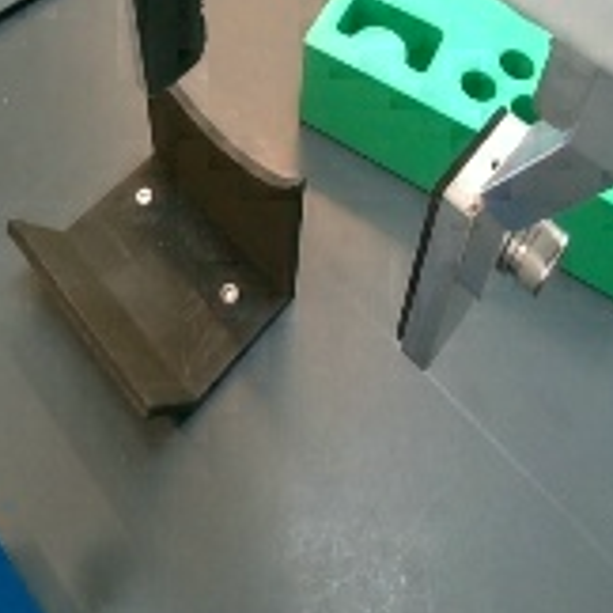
Q: What's the camera's distance to the spot at (455,463)? Roughly is fine. Say it as you would aloud.
A: Thirty-one centimetres
Q: how far away is the spot at (134,561) from the spot at (455,463)
Roughly is fine. Say it as you would aloud.
A: Sixteen centimetres
Q: Figure out whether the spot at (111,478) or the spot at (54,9) is nearer the camera.
A: The spot at (111,478)
Q: The spot at (599,611) — depth? Roughly is fine. Say it as you would aloud.
A: Twenty-eight centimetres
Q: How far from the camera would you say the spot at (134,561) is? Roughly is fine. Say it as you would aloud.
A: Twenty-seven centimetres
Q: I need to know which of the spot at (459,520) and the spot at (315,149) is farther from the camera.
A: The spot at (315,149)
